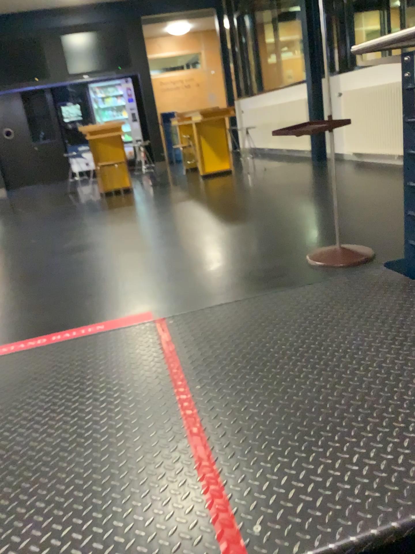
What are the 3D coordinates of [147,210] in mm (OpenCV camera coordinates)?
(-603, -618, 4688)

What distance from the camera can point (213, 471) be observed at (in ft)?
3.64

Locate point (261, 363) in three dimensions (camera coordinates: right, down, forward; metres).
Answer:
(0.19, 0.31, 1.56)

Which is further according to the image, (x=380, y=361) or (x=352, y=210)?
(x=352, y=210)

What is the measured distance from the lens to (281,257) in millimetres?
2613

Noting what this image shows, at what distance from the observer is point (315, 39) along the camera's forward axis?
220 centimetres

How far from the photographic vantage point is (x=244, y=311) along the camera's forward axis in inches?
77.9

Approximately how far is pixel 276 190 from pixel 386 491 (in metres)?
3.95

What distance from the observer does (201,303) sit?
2143 mm

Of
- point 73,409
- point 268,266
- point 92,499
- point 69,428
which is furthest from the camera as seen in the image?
point 268,266

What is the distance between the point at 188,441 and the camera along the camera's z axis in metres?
1.23

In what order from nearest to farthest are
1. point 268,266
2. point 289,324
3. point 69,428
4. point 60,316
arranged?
point 69,428 < point 289,324 < point 60,316 < point 268,266

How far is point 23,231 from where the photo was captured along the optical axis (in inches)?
180

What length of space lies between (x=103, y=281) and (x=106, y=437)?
4.80ft

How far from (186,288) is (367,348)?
3.49 feet

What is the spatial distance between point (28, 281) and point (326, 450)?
2.31 m

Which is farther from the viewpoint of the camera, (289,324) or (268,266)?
(268,266)

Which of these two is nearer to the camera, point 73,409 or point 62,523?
point 62,523

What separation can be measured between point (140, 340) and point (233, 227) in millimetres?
1771

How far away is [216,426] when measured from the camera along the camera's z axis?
127 centimetres

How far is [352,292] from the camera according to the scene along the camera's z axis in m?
2.00

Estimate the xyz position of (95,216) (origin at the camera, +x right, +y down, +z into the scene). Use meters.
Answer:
(-1.16, -0.57, 4.81)

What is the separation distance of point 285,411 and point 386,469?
1.06 ft
